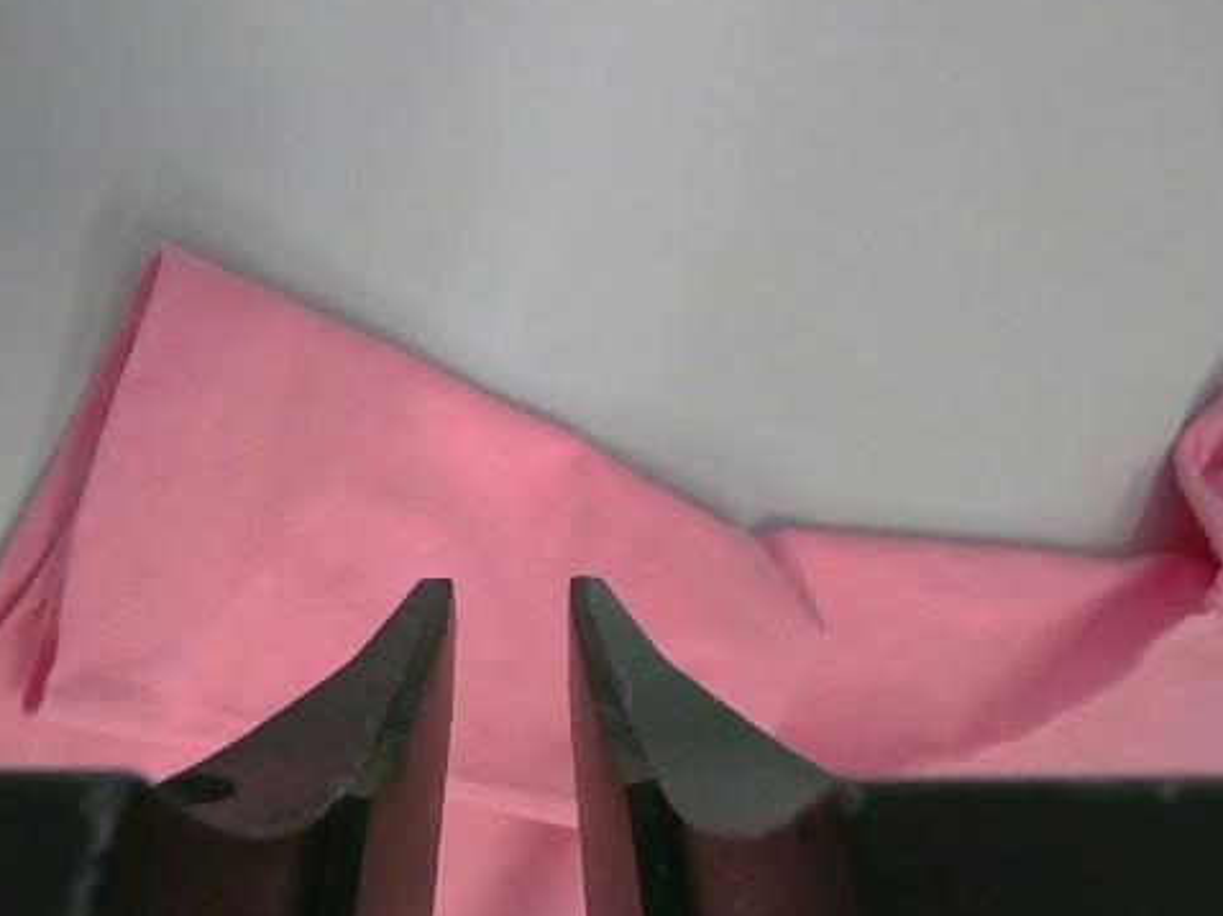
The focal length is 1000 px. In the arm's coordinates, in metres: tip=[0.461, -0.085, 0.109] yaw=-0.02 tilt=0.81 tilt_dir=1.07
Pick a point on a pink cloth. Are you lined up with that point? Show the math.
Pink cloth: at (328, 505)
Spot straight below the gripper: (331, 494)
Error right in the picture ≈ 0.000 m
Error up in the picture ≈ -0.003 m
Picture right, in the arm's axes = (cos(yaw), sin(yaw)) = (cos(-0.02), sin(-0.02)) = (1.000, -0.020)
Picture up, in the arm's axes = (-sin(yaw), cos(yaw)) = (0.020, 1.000)
Move = error right · picture right + error up · picture up = 0.000 · (1.000, -0.020) + (-0.003) · (0.020, 1.000) = (0.000, -0.003) m
New position = tip + move = (0.461, -0.085) + (0.000, -0.003) = (0.461, -0.088) m
Length of the move = √(0.000² + (-0.003)²) = 0.003 m
Lined up (within 0.02 m)? 0.003 < 0.02, so yes
